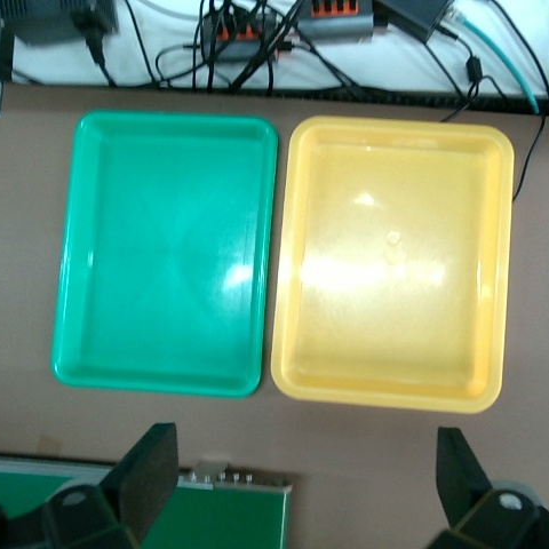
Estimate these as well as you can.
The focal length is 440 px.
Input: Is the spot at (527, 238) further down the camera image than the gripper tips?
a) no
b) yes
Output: a
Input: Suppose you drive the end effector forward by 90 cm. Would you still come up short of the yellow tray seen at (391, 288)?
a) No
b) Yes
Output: a
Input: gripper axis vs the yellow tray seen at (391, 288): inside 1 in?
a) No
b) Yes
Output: a
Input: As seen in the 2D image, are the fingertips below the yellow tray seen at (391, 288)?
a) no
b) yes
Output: b
